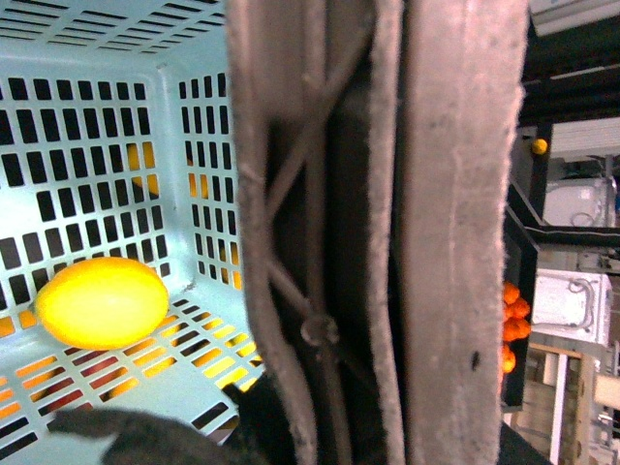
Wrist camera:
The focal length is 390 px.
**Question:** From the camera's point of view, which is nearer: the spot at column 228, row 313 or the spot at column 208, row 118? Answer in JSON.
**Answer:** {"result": "spot at column 208, row 118"}

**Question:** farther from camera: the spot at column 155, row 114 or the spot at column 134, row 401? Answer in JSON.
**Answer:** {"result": "spot at column 155, row 114"}

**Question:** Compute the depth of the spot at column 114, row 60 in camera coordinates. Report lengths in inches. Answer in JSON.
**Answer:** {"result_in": 11.4}

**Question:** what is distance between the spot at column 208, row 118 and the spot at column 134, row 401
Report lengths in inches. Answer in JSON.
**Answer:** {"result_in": 8.1}

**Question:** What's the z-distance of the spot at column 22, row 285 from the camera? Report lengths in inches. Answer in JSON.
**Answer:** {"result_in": 11.0}

